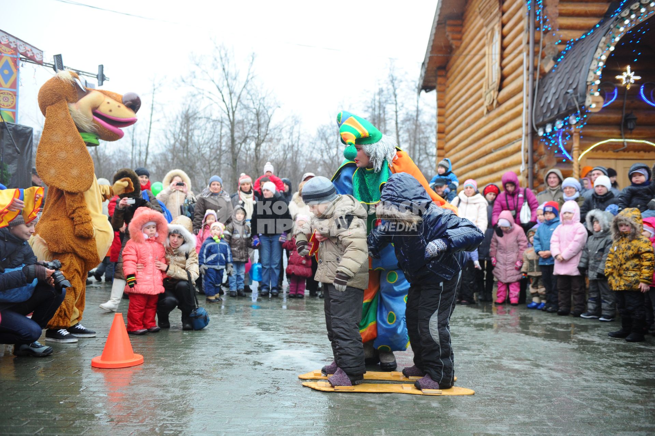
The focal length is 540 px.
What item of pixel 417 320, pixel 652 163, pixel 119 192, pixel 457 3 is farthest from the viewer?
pixel 457 3

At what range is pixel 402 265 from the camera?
430cm

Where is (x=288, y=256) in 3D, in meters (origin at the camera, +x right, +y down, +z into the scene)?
(-0.79, 0.78, 10.91)

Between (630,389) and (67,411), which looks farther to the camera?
(630,389)

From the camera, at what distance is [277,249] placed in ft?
33.8

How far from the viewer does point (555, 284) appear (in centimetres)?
903

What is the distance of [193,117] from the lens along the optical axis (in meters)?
27.9

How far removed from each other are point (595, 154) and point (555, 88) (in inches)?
95.4

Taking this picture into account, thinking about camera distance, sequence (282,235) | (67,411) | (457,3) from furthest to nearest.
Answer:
(457,3), (282,235), (67,411)

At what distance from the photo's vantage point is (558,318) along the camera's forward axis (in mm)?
8180

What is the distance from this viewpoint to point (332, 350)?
18.0ft

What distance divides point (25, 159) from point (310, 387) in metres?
8.60

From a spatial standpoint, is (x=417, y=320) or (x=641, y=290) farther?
(x=641, y=290)

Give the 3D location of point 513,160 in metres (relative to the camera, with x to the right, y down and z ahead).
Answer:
(4.40, -1.36, 12.75)

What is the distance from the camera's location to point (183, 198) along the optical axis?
10.6 m

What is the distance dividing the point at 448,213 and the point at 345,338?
4.13ft

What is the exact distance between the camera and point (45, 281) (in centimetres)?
503

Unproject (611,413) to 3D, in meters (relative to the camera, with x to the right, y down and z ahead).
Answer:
(1.92, 1.32, 3.66)

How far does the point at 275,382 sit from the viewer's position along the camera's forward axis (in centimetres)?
427

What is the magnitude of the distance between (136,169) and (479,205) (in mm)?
6234

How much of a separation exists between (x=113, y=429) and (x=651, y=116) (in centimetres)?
1298

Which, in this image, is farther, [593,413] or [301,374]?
[301,374]

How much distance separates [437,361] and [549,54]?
952 centimetres
